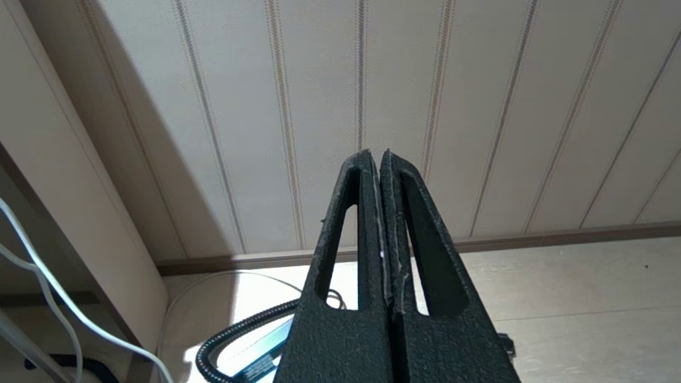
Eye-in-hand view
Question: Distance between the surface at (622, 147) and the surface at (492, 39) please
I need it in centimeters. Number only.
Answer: 30.9

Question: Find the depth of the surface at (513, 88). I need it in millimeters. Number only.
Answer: 662

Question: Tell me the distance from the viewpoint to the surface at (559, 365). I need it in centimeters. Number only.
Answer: 73.2

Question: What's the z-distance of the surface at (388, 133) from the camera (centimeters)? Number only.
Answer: 73.6

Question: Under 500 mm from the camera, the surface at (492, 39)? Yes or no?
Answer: No.

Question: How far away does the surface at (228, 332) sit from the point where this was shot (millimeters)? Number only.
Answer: 836

